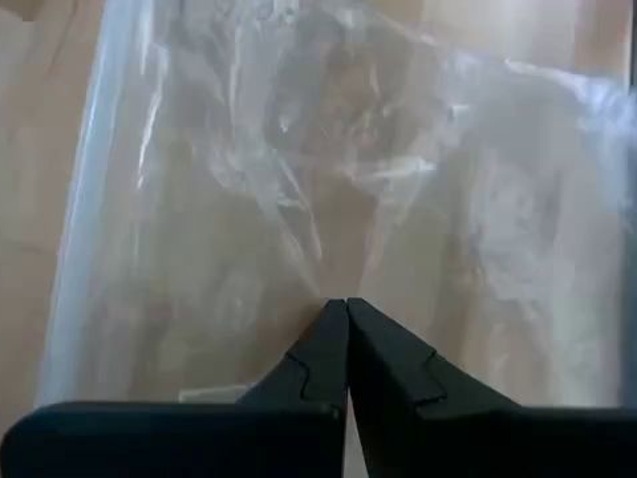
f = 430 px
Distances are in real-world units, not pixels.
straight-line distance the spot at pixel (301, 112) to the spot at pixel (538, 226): 97 millimetres
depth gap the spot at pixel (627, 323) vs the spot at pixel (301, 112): 63 millimetres
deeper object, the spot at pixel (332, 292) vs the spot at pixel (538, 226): The spot at pixel (538, 226)
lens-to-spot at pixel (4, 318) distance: 71 millimetres
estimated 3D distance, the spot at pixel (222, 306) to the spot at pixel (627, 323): 164 millimetres
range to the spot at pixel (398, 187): 124 millimetres
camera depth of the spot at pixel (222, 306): 93 millimetres
